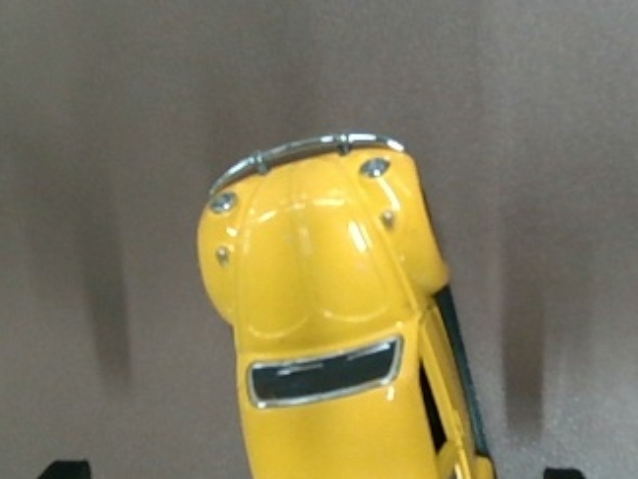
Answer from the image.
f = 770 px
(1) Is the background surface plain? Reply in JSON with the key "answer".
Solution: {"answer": "yes"}
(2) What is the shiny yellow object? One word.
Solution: Car
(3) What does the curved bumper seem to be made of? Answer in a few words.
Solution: Shiny chrome or silvery metal
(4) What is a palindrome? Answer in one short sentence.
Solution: A palindrome is a word or phrase that reads the same forwards and backwards.
(5) What is the depth value of the yellow beetle car at pixel [355, 401]? Measure in millimetres. Leave out the unit.
Solution: 137
(6) distance camera the spot at pixel [302, 18]
Measure in millimetres. Leave out the unit.
Solution: 162
